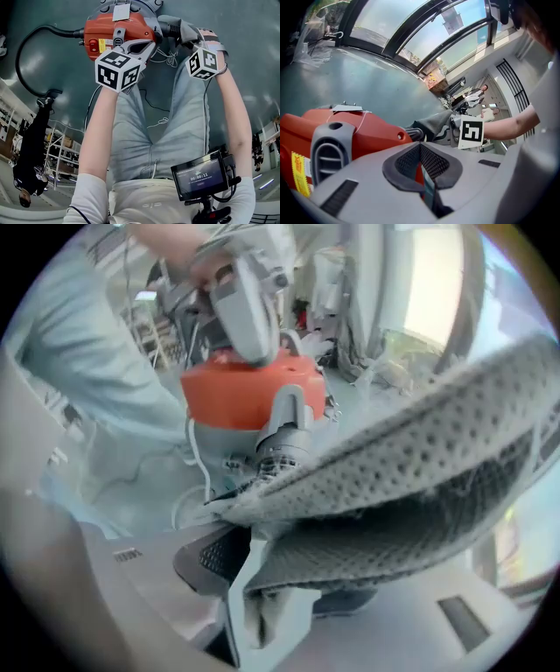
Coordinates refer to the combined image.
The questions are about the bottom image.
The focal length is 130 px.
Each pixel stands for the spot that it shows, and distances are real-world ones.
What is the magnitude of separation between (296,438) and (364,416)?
884 mm

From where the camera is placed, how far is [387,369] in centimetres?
84.8

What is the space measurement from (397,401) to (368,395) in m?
0.301

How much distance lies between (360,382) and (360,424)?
513mm

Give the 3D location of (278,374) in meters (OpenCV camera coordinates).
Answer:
(-0.001, -0.077, 0.122)

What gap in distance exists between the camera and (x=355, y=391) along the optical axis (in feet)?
3.232

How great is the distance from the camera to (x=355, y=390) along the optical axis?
99.4 centimetres

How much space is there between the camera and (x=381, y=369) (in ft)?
2.785

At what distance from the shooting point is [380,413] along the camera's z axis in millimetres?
809

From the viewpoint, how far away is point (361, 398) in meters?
0.921

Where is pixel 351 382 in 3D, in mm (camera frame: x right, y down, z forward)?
(677, -648, 1083)

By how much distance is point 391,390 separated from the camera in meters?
0.911

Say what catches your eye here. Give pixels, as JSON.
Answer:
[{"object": "inlet", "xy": [285, 447]}]

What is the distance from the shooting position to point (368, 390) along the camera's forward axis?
37.64 inches

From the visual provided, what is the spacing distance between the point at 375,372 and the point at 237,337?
1298mm
